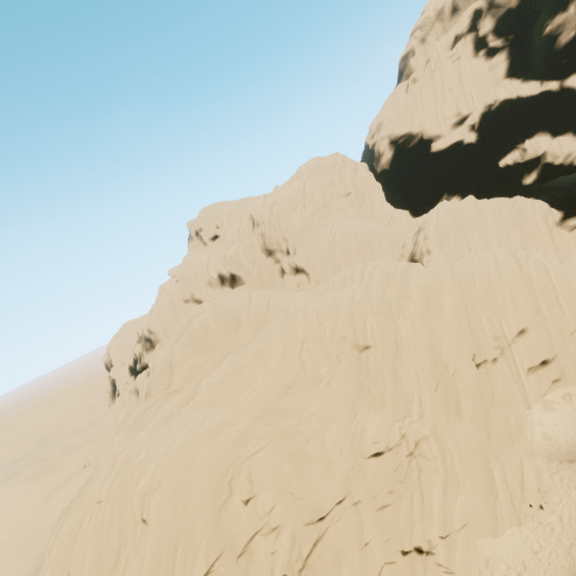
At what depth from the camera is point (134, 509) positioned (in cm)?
1622

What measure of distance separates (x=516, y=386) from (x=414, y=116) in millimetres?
36614

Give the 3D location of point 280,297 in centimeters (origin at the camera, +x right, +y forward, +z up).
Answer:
(-57, 3042, -74)

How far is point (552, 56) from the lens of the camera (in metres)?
37.4

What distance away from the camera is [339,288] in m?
32.8

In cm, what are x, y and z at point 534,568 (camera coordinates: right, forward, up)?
(1103, 1685, -1254)

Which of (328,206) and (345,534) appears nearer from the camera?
(345,534)

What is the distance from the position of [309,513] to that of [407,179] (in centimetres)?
4564

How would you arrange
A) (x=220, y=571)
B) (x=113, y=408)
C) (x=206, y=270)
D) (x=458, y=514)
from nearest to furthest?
(x=220, y=571)
(x=458, y=514)
(x=206, y=270)
(x=113, y=408)

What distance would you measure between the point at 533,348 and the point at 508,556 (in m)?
14.2

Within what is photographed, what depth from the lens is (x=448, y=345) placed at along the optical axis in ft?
82.1

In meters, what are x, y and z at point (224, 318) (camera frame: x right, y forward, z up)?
(-4.77, 28.27, -2.28)

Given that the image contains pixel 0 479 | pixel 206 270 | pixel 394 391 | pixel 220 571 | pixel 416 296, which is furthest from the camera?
pixel 0 479

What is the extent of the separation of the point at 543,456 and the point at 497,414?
3181mm

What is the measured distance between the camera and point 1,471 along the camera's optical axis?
6469 centimetres

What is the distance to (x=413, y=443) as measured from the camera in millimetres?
20798

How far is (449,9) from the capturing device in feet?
168

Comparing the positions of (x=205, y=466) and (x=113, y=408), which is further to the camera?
(x=113, y=408)

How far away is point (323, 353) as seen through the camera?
26.1 metres

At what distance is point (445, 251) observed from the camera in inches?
1369

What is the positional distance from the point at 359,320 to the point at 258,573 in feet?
53.3

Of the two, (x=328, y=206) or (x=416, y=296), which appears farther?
(x=328, y=206)

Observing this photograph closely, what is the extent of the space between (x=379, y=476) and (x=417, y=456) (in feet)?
9.94
